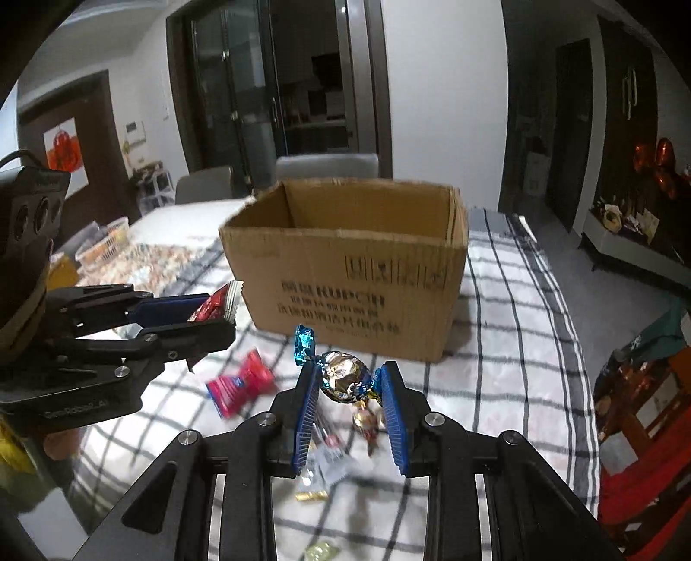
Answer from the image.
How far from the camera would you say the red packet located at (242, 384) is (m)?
0.253 m

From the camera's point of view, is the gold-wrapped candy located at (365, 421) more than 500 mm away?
no

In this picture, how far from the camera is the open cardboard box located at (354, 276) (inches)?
8.9 in

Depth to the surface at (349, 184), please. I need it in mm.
317 mm

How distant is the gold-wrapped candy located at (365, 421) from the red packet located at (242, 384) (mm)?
131 mm

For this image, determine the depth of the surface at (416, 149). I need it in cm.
119.4 cm

